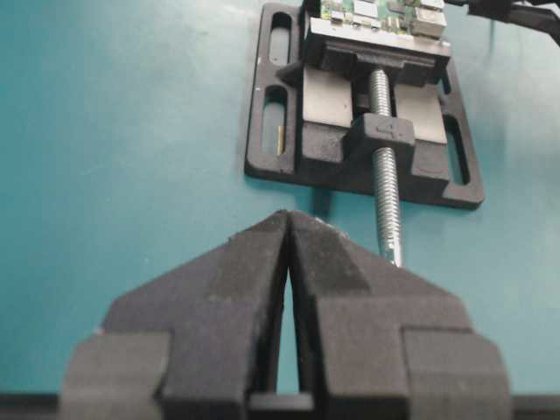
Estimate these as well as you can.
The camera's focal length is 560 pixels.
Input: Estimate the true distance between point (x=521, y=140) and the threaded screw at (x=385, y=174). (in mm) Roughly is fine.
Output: 180 mm.
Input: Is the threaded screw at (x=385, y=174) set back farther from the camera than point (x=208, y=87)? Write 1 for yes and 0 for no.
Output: 0
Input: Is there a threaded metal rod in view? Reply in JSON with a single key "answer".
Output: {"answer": "yes"}
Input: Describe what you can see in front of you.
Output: A black vise with a threaded metal rod holds a green circuit board on a teal surface, with dark gripper fingers in the foreground.
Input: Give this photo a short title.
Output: Circuit board in a vise
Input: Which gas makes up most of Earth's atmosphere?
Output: Nitrogen
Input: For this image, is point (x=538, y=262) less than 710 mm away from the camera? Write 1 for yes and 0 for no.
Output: 1
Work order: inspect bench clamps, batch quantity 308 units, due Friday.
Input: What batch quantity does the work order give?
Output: 308 units
